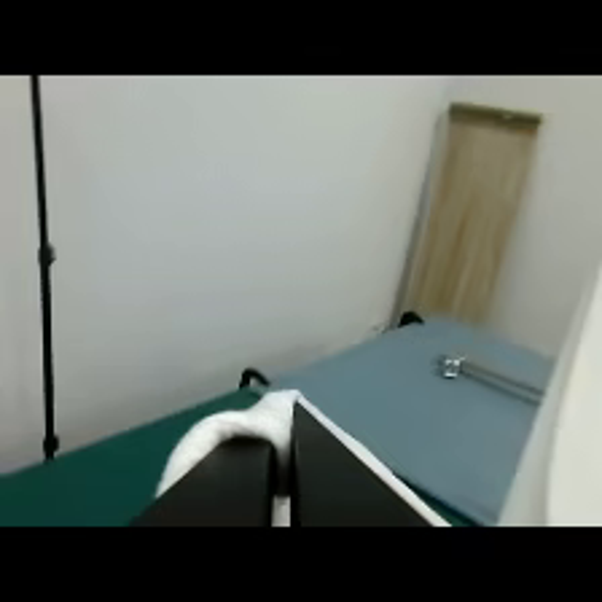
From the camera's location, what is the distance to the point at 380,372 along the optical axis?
1835mm

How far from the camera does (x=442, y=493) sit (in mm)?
1317

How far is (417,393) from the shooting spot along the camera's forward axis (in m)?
1.734

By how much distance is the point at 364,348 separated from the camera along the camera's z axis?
1.985m

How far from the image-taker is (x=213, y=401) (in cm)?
154.9

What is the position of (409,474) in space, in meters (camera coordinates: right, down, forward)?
(0.274, 0.346, 1.369)

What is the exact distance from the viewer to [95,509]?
3.700ft

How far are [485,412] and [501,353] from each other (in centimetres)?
46.3

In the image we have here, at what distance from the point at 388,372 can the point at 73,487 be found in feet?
3.168

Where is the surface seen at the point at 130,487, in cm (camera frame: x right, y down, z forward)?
(-28.2, 33.1, 121.1)

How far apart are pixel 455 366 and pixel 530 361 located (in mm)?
319

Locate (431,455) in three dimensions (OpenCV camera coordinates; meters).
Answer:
(0.338, 0.324, 1.447)

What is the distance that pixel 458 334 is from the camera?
220.0 cm

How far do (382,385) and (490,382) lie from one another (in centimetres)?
34.2

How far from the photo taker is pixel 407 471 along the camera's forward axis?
4.512 ft

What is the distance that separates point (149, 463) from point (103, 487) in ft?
0.376

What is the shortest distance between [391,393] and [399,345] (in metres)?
0.361

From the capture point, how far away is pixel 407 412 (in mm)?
1628
